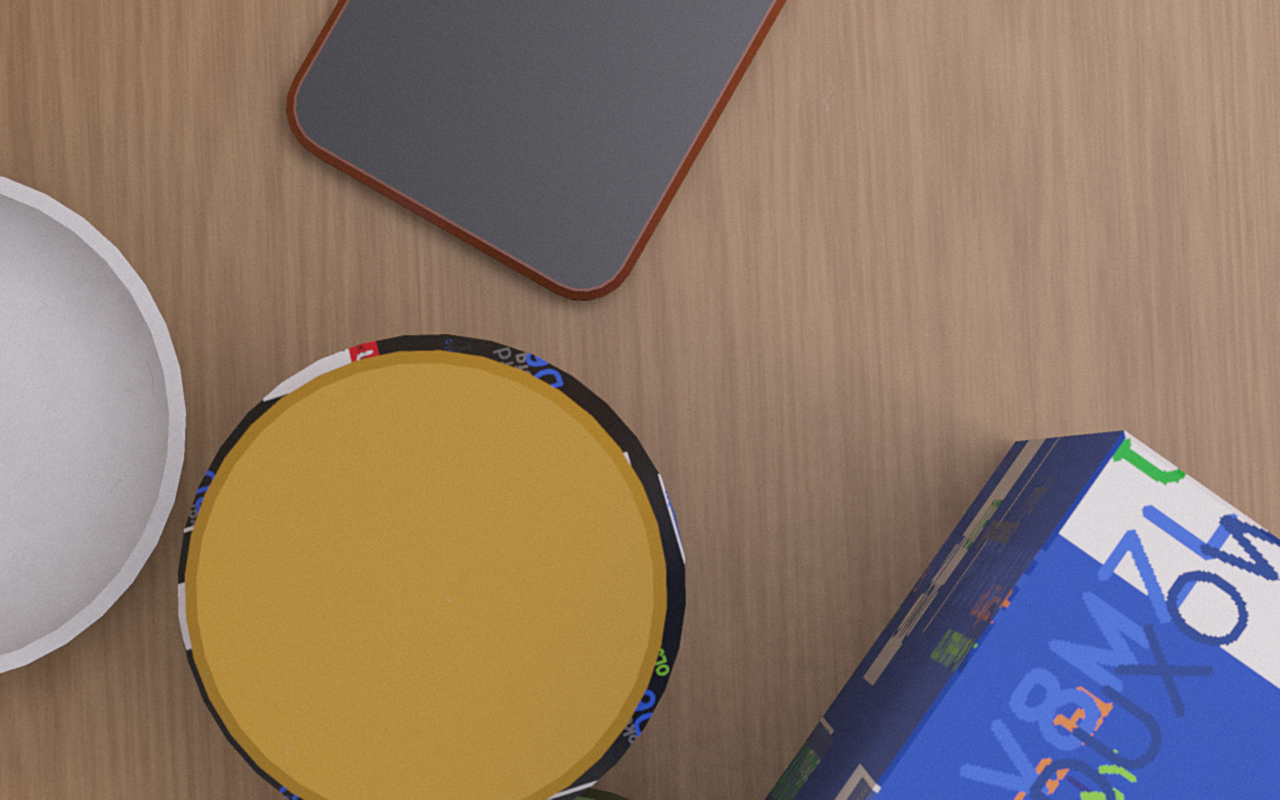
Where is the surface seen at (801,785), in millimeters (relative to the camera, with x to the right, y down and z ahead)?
(28, 67, 681)

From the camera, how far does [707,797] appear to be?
28.92 inches

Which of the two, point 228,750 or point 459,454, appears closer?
point 459,454

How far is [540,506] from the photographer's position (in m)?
0.599

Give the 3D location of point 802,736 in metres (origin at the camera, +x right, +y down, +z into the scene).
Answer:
(0.030, 0.063, 0.735)

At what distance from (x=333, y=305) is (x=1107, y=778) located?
0.724 feet

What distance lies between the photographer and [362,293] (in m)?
0.736

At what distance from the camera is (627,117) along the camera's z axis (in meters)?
0.729

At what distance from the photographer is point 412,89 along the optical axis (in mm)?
729

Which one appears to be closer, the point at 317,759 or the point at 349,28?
the point at 317,759

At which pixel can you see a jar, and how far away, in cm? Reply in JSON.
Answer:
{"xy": [431, 578], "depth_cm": 59.9}

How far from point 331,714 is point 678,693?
147 millimetres

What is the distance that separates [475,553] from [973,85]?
183 mm

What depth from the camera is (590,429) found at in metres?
0.600

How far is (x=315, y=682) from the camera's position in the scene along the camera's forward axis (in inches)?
23.58

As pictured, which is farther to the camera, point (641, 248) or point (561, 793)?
point (641, 248)

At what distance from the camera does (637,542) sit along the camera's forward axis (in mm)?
599

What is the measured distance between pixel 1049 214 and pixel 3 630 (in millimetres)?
209
